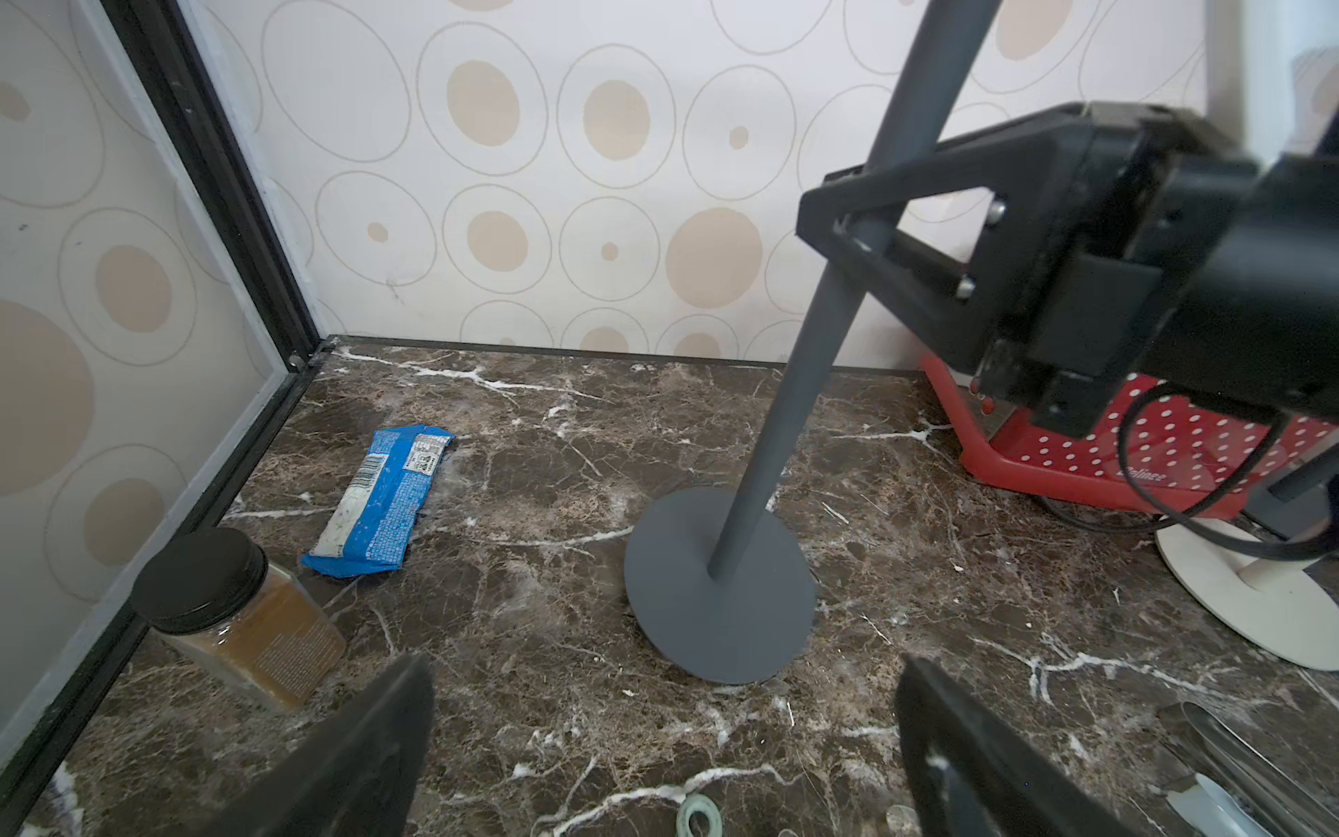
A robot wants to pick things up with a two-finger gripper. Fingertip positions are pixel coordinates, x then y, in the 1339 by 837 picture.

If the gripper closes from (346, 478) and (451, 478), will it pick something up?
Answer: Yes

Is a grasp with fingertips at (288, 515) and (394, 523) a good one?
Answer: No

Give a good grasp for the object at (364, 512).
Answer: [[341, 489], [441, 497]]

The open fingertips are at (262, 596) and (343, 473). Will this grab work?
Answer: No

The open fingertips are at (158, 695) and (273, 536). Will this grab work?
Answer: Yes

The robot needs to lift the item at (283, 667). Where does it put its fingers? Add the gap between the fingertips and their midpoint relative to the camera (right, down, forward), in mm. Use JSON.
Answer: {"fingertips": [[148, 670], [304, 550]], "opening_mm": 68, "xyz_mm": [-208, 84, 225]}

